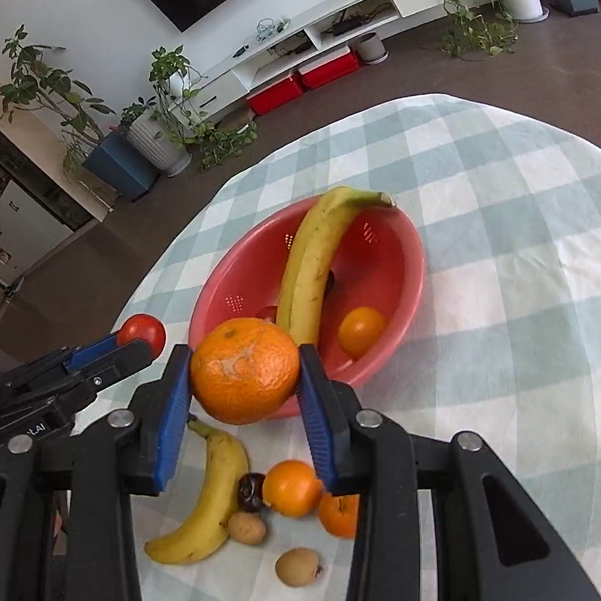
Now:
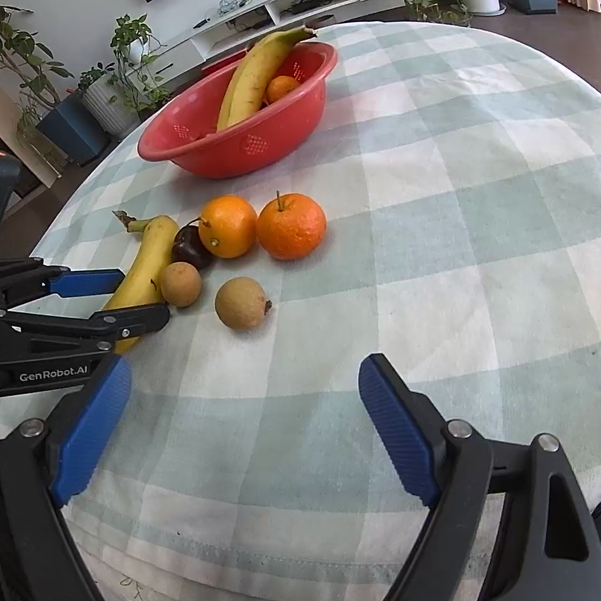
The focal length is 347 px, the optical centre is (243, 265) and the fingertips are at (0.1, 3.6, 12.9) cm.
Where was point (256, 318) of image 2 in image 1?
[308, 582]
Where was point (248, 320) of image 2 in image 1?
[301, 584]
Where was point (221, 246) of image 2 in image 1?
[284, 508]
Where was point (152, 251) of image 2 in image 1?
[219, 490]
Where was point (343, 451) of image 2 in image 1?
out of view
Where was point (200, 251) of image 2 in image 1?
[264, 502]
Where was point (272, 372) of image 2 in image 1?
out of view
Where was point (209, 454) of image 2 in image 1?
out of view
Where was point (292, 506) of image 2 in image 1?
out of view
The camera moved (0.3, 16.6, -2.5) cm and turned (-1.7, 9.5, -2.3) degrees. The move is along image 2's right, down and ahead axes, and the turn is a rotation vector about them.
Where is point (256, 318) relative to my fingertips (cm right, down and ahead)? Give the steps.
Same point in image 1: (308, 582)
Lens distortion: too large to triangulate
Depth by eye ≈ 17.6 cm
Right of the camera = (x − centre x) × depth ÷ focal length = (256 − 243) × 17.6 ÷ 347 = 0.7 cm
Down from the camera = (y − centre y) × depth ÷ focal length = (318 − 265) × 17.6 ÷ 347 = 2.7 cm
From the fingertips = (right, down, depth) − fingertips = (0.7, 2.7, 17.6) − (0.1, 3.6, 12.9) = (0.6, -0.9, 4.7) cm
Between the fingers? no
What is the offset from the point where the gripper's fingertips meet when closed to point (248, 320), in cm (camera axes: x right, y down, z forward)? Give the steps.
Same point in image 1: (301, 584)
Lens distortion: too large to triangulate
Depth by eye ≈ 17.6 cm
Right of the camera = (x − centre x) × depth ÷ focal length = (248 − 243) × 17.6 ÷ 347 = 0.3 cm
Down from the camera = (y − centre y) × depth ÷ focal length = (320 − 265) × 17.6 ÷ 347 = 2.8 cm
From the fingertips = (right, down, depth) − fingertips = (0.3, 2.8, 17.6) − (0.1, 3.6, 12.9) = (0.2, -0.8, 4.7) cm
Between the fingers? no
